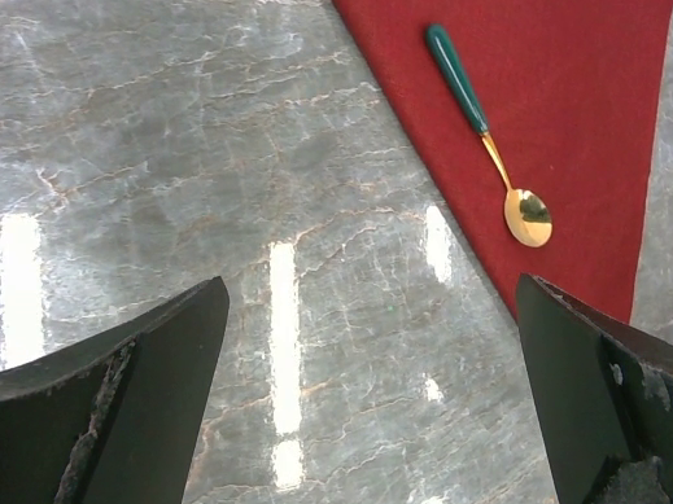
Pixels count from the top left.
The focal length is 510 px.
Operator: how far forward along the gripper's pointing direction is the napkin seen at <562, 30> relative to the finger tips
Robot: 30.7 cm ahead.
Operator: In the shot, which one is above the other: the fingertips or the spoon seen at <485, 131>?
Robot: The spoon seen at <485, 131> appears above the fingertips in the shot.
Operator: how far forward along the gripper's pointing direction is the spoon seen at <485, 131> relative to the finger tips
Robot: 20.9 cm ahead.
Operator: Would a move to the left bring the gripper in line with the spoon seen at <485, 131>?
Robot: nope
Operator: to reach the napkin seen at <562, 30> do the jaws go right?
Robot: yep
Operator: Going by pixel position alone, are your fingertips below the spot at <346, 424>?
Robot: Nope.
